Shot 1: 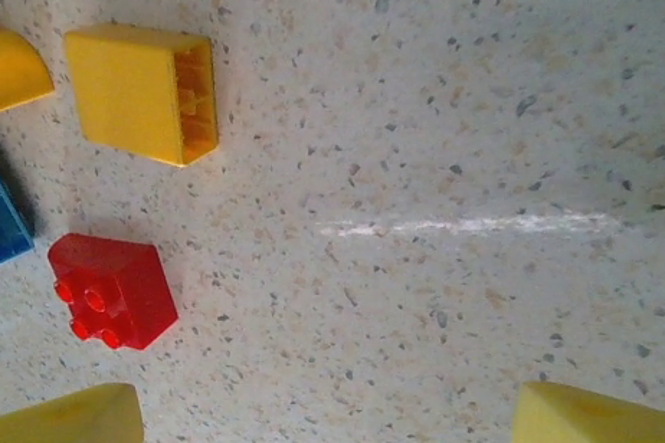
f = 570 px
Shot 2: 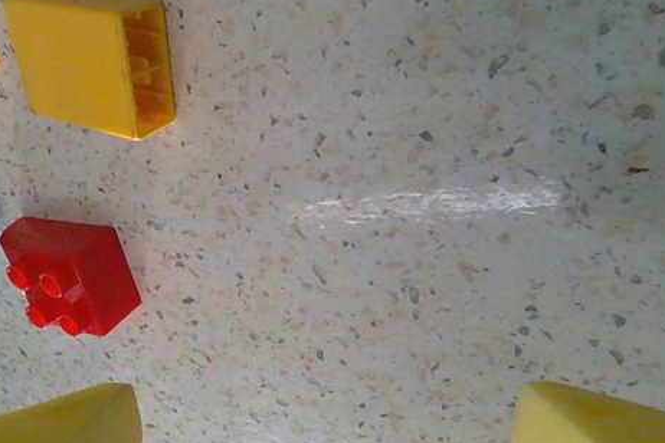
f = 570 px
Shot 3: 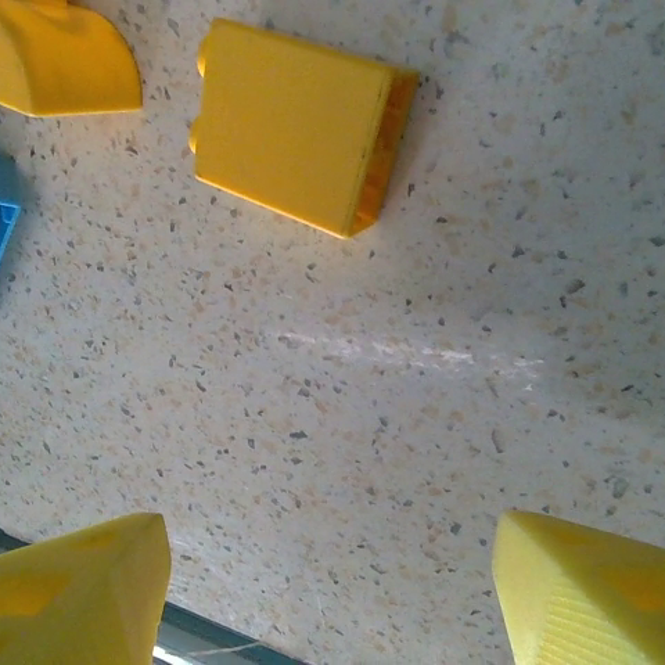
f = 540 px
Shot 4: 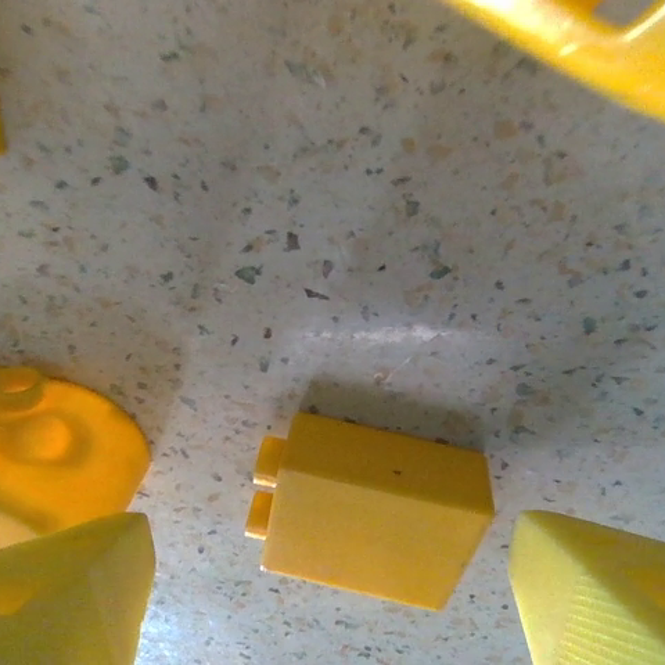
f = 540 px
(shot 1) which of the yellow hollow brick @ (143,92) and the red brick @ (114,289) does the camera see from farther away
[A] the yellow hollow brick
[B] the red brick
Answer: [B]
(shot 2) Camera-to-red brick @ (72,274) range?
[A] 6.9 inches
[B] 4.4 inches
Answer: [A]
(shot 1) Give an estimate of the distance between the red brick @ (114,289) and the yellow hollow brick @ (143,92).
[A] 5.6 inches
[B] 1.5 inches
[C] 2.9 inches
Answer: [C]
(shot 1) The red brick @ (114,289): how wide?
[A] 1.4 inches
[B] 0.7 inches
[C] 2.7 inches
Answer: [A]
